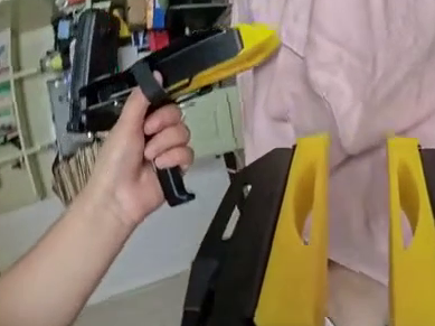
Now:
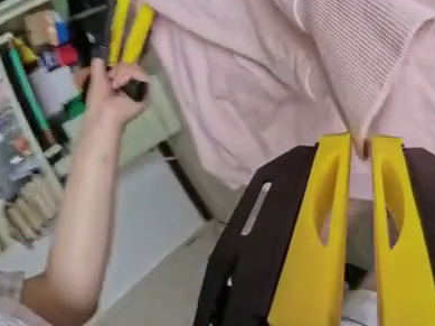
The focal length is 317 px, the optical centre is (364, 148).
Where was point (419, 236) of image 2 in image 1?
moved
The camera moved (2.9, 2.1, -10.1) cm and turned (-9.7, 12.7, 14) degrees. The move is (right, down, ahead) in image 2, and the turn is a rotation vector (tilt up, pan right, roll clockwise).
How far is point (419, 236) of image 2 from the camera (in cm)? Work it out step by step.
In image 1: it moved, so can't triangulate
Depth ≈ 7.9 cm
